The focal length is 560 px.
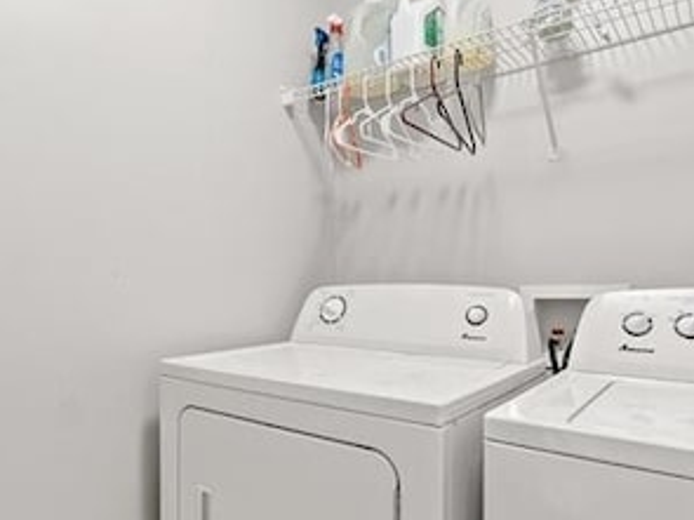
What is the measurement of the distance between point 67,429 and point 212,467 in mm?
375

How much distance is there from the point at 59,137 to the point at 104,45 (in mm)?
292

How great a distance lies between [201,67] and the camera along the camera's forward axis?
169cm

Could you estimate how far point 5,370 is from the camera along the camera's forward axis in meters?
1.15

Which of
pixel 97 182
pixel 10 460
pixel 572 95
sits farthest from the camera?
pixel 572 95

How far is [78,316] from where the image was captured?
1.30 meters

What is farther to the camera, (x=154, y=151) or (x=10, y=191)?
(x=154, y=151)

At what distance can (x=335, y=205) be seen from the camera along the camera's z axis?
7.27 feet

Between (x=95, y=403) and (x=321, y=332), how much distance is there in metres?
0.73

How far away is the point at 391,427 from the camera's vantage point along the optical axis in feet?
3.30

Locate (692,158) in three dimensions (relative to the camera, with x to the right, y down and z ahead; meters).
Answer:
(0.86, -0.25, 1.58)

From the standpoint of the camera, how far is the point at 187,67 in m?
1.65

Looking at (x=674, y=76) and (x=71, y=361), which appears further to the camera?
(x=674, y=76)

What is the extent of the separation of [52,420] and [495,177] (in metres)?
1.46

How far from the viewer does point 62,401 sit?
1.25 metres

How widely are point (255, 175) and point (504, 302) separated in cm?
90

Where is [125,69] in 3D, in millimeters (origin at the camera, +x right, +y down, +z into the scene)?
(-603, -502, 1468)

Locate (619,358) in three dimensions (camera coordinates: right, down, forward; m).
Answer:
(0.58, 0.23, 1.29)

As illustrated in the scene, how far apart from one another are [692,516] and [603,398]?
32 cm

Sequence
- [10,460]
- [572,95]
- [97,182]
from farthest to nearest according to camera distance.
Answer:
1. [572,95]
2. [97,182]
3. [10,460]

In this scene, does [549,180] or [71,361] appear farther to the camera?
[549,180]

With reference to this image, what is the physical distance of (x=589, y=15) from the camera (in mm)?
1660

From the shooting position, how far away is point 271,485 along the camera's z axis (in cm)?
114
